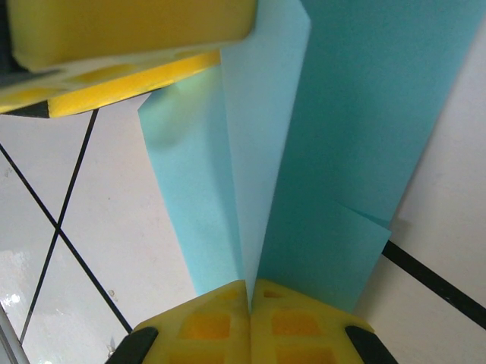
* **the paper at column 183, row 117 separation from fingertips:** 6.5 cm.
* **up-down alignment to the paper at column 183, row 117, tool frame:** Up: 4.6 cm.
